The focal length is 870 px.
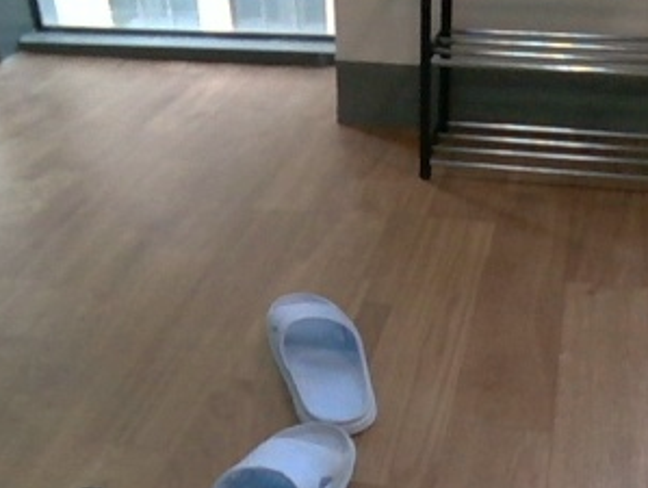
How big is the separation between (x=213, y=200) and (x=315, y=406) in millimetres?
570

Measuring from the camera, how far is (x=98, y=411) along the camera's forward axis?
36.58 inches

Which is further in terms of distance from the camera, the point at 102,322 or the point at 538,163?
the point at 538,163

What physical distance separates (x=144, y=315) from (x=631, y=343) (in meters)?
0.594

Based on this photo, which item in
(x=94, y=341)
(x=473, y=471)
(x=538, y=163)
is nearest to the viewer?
(x=473, y=471)

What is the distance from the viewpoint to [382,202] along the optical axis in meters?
1.347

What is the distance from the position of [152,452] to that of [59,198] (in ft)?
2.108

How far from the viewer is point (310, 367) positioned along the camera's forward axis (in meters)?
0.936

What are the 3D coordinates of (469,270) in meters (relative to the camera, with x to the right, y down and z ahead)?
(0.197, 0.036, 1.157)

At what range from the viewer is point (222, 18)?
6.830 ft

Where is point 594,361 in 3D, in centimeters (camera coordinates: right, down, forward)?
(31.2, 13.4, 96.4)

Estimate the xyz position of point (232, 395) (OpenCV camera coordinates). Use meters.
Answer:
(-0.098, 0.166, 0.939)

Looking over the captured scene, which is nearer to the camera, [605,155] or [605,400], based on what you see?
[605,400]

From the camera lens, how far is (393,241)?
4.042ft

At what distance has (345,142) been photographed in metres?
1.568

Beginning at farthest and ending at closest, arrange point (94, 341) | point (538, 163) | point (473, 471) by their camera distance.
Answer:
point (538, 163), point (94, 341), point (473, 471)

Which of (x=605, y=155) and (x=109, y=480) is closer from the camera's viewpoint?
(x=109, y=480)

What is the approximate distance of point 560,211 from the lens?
1.309 meters

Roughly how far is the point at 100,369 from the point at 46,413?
0.272 ft

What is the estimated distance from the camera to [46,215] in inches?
52.83

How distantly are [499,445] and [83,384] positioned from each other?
461 mm

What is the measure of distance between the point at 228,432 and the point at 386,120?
0.856 m

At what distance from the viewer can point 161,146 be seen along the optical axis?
62.26 inches
